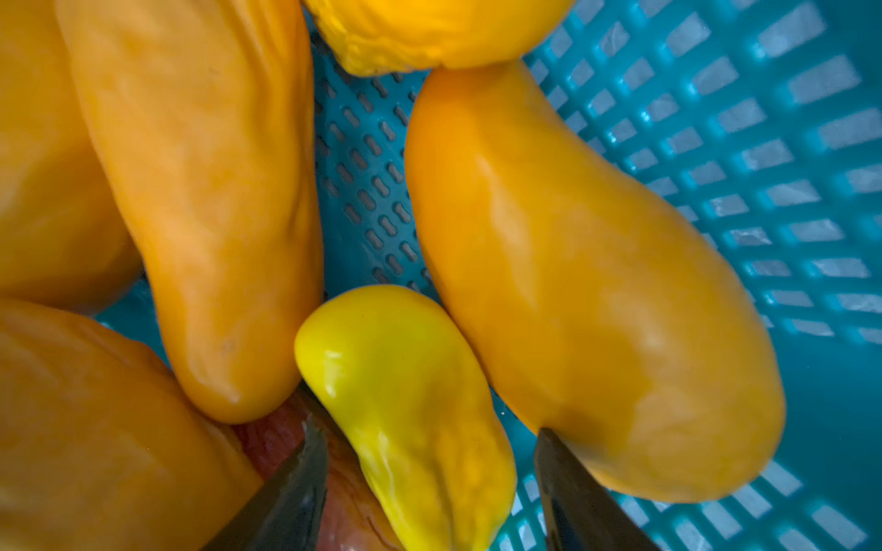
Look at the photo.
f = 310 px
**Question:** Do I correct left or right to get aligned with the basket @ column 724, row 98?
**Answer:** right

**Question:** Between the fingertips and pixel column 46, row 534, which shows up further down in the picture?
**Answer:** pixel column 46, row 534

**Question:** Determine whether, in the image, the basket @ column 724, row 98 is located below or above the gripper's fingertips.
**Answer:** above

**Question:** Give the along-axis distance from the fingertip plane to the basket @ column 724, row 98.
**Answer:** 1.7 cm

